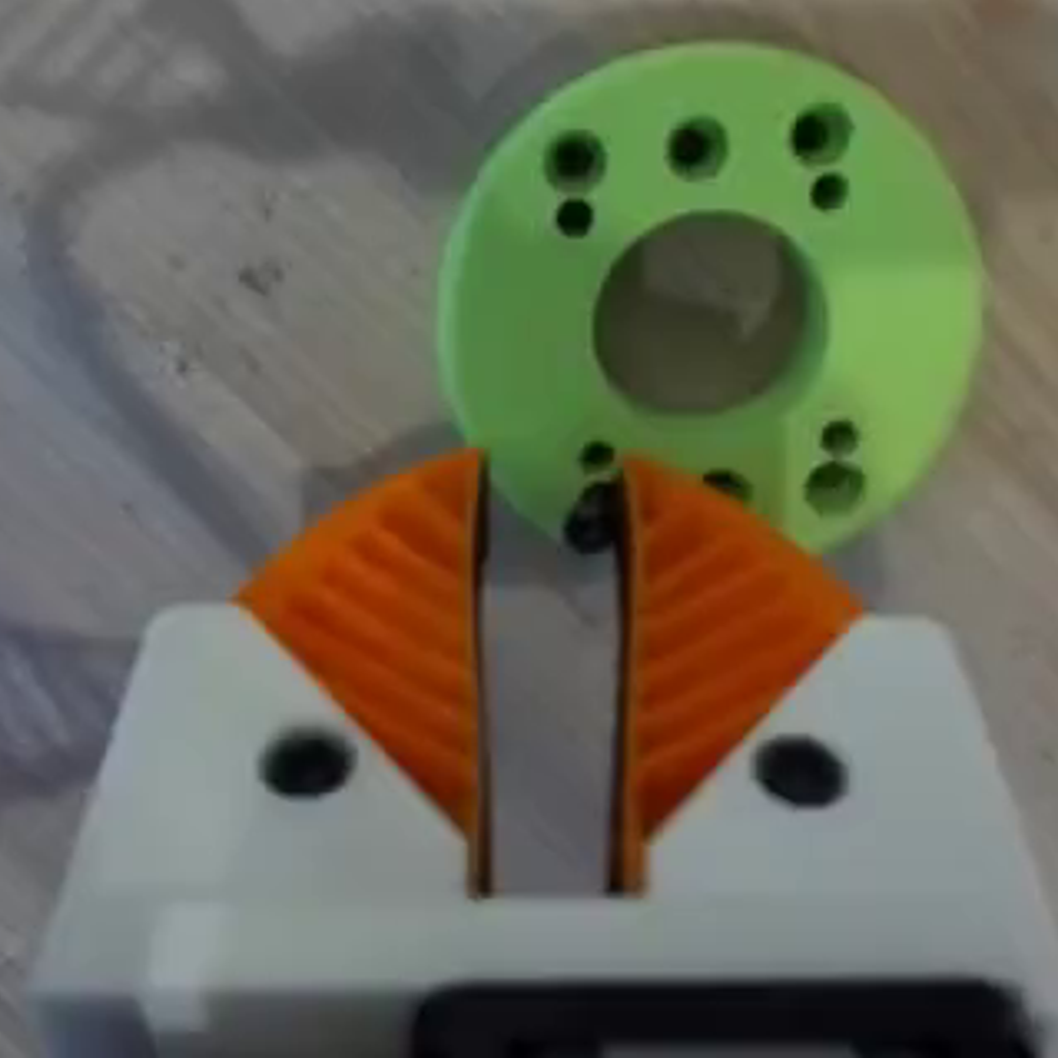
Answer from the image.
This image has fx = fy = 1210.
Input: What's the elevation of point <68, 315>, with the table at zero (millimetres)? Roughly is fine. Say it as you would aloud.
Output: zero millimetres
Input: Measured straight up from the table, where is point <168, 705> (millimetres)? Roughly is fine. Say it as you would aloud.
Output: one hundred fourteen millimetres
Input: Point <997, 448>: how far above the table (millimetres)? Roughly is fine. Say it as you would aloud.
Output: zero millimetres
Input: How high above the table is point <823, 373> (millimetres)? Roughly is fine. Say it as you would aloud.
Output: seventeen millimetres
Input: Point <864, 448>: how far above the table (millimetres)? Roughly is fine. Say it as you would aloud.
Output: seventeen millimetres
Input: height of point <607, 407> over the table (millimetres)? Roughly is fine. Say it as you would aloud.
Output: sixteen millimetres
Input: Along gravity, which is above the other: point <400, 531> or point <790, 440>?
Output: point <400, 531>
